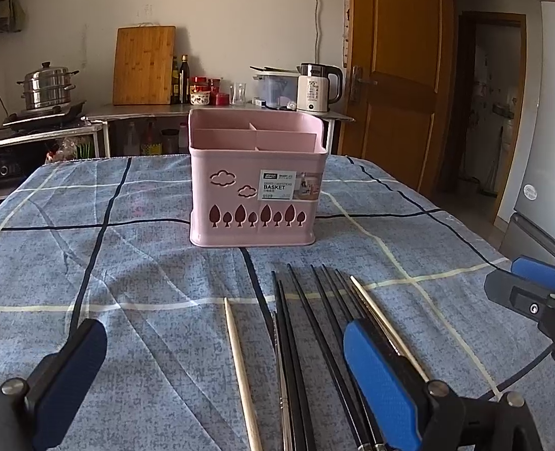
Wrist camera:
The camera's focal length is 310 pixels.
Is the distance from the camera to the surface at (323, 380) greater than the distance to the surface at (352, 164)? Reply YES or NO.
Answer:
NO
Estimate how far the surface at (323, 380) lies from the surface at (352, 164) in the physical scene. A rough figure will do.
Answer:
57 cm
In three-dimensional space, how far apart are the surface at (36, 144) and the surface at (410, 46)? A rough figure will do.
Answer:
200 cm
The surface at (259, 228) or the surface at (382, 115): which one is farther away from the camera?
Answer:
The surface at (382, 115)
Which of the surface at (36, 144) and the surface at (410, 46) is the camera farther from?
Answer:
The surface at (410, 46)
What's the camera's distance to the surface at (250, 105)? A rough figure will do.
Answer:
155 cm
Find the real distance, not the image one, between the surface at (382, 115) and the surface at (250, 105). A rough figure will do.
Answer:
73 cm
